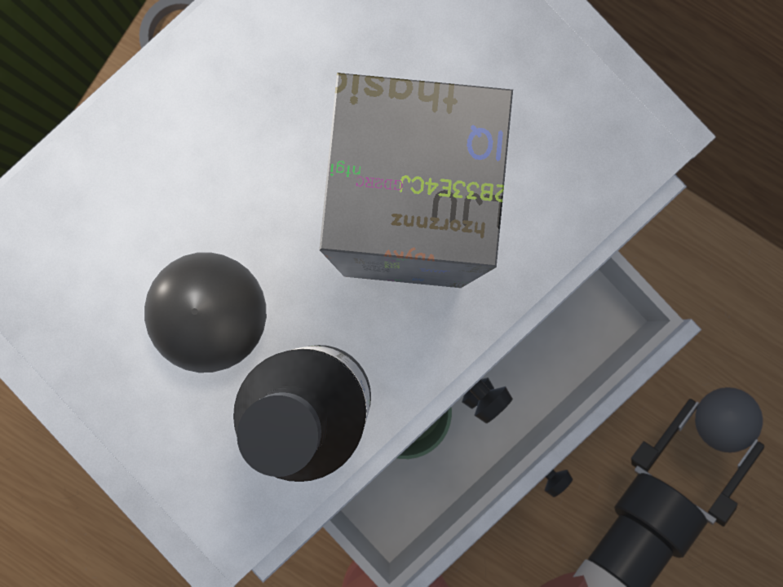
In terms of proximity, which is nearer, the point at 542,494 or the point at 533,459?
the point at 533,459

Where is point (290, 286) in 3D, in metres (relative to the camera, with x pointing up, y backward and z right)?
(0.004, -0.630, -0.059)

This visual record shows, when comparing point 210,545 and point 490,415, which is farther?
point 490,415

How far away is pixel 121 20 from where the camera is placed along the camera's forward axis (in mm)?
1911

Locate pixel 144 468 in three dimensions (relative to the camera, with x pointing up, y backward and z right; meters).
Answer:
(-0.102, -0.627, -0.143)

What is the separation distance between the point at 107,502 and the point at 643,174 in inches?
34.04

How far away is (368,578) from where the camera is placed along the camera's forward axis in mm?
1158

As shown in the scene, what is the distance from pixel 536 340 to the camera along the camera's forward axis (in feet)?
3.303

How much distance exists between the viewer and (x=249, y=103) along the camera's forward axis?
2.079 feet

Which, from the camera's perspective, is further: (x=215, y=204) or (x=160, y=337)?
(x=215, y=204)

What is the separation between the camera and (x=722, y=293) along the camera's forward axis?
128.3 cm

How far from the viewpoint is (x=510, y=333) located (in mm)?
649

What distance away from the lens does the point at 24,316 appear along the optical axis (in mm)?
630

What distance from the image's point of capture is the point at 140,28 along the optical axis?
1.269m

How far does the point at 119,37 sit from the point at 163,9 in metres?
0.725

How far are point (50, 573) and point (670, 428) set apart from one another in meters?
0.733

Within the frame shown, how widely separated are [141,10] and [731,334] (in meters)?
0.803
